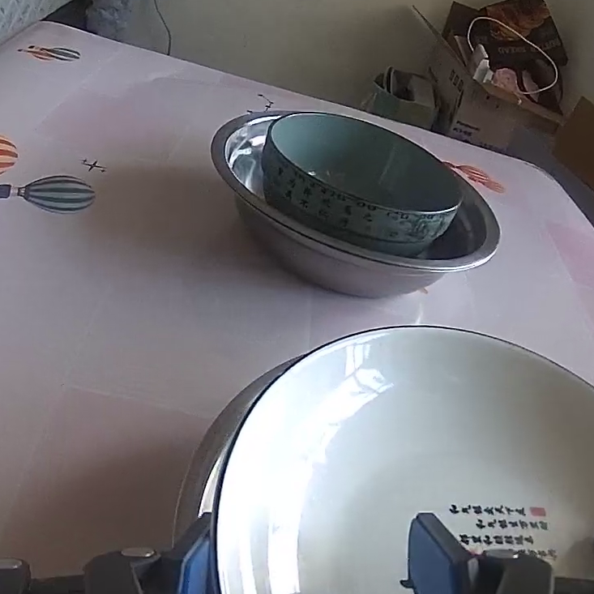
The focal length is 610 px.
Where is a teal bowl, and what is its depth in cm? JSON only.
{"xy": [343, 167], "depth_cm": 35.9}
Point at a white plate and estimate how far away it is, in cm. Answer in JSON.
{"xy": [387, 426], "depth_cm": 19.6}
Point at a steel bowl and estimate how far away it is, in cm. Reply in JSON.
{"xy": [338, 265], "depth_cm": 28.8}
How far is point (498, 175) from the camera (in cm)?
53.5
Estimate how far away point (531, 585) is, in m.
0.087
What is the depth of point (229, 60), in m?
1.642
